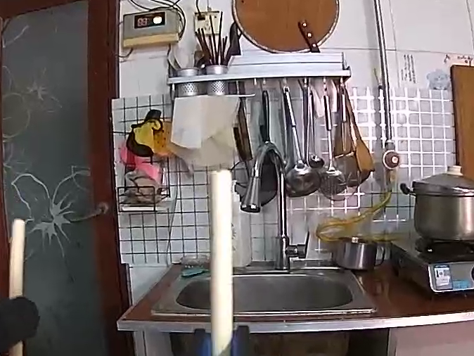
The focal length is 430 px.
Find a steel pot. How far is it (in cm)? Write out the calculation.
Pixel: (359, 255)
Edges: (330, 247), (382, 260)
Size in the image = √((382 − 330)² + (260 − 247)²) = 54 px
Actual size ≈ 17.4 cm
Depth = focal length × actual size / size in the image = 430 × 17.4 / 54 = 138.6 cm
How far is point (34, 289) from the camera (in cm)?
163.6
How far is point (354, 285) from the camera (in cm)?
112.9
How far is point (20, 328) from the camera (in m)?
0.17
